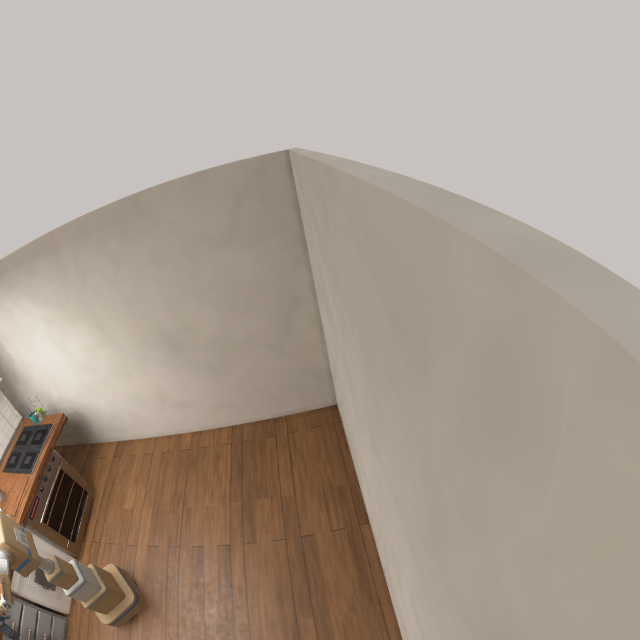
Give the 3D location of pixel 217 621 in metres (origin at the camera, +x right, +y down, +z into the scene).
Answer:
(-0.826, 2.431, 1.649)

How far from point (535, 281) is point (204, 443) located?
375.9 cm

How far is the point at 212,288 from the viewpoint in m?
2.573

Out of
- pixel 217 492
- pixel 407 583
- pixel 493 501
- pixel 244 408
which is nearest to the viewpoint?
pixel 493 501

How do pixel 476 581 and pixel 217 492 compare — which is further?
pixel 217 492

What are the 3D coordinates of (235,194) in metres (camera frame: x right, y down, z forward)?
(-0.632, -0.938, 2.199)

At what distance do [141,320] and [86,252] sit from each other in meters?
0.811

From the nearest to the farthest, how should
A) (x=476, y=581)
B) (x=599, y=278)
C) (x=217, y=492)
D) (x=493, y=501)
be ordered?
(x=599, y=278)
(x=493, y=501)
(x=476, y=581)
(x=217, y=492)

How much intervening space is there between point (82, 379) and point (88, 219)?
185.4 cm

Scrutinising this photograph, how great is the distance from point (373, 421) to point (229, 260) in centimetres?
192.0

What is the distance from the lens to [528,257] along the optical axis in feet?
0.598

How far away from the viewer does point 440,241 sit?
279 mm

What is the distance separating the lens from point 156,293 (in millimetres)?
2502

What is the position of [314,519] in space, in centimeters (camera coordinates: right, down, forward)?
(-4.8, 175.9, 243.0)

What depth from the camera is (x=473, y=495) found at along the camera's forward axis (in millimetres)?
294

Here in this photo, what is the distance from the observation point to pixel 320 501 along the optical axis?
2.576 m

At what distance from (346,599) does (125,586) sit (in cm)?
190.6

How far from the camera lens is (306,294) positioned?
274.8 cm

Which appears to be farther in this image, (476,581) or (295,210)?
(295,210)

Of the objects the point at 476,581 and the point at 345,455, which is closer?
the point at 476,581

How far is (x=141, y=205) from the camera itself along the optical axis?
209.2 centimetres

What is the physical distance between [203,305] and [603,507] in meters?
2.803

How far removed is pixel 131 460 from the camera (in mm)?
3153
